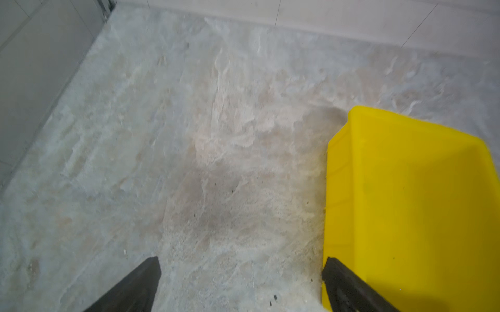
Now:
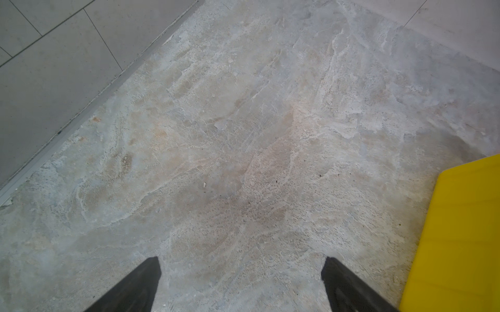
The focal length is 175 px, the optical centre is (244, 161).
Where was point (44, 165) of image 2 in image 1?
out of view
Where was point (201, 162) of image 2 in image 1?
[116, 231]
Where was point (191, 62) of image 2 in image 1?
[79, 135]
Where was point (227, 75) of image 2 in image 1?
[121, 133]
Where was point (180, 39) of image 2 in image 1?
[62, 115]
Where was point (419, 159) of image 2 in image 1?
[310, 139]
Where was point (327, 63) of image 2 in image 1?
[215, 85]
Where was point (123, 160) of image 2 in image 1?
[29, 268]
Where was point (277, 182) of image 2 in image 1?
[195, 215]
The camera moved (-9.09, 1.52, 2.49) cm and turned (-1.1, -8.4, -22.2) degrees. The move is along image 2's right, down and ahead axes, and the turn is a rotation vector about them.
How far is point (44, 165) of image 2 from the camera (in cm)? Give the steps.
In image 1: out of view, so can't triangulate
Estimated depth ≈ 19.5 cm
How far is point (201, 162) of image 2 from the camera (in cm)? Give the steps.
In image 1: (116, 231)
Lens distortion: small
Without the rotation = (116, 231) rotated by (1.1, 8.4, 22.2) degrees = (138, 177)
Shift in x = 138 − 201 = -63 px
Pixels from centre = 138 − 244 = -106 px
Depth = (focal length × move right − pixels from centre × move ahead) ÷ shift = (175 × (-9.09) − (-106) × 2.49) ÷ (-63) = (-1590.75 − (-263.94)) ÷ (-63) = -1326.81 ÷ (-63) = 21.1 cm
